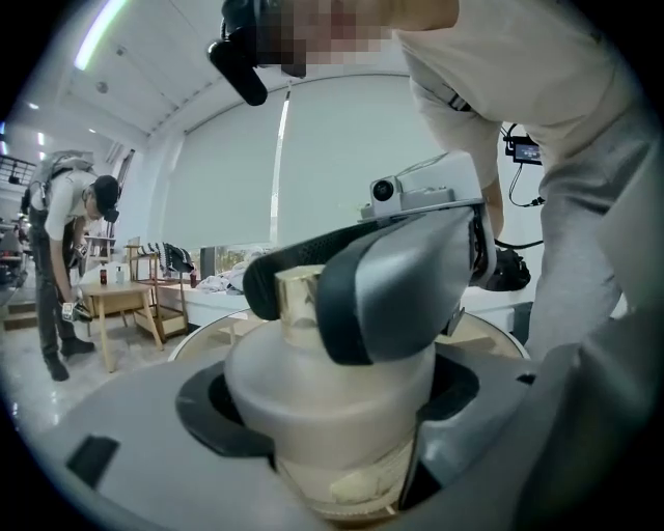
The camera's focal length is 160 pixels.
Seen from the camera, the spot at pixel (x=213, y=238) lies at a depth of 122.5 centimetres.
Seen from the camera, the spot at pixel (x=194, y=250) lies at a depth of 128.2 centimetres.
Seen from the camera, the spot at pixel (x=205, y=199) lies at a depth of 126.3 centimetres.
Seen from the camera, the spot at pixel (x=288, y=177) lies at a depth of 113.6 centimetres.
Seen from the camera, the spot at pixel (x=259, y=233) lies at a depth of 115.4 centimetres.
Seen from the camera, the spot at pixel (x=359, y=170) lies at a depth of 106.0 centimetres.
